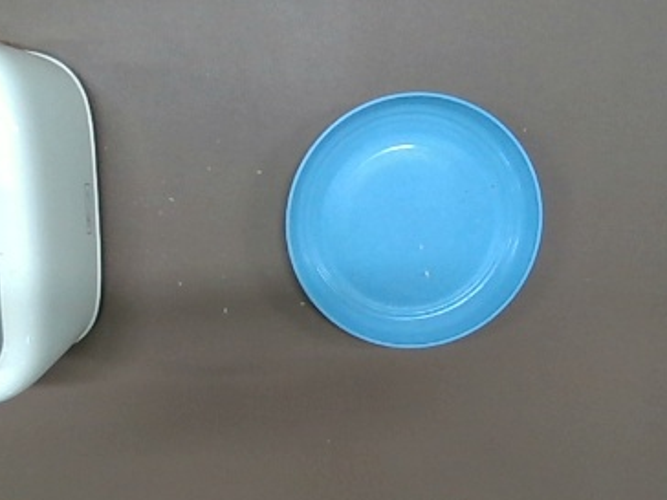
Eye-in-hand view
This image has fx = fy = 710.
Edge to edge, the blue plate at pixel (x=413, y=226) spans 19.8 cm.
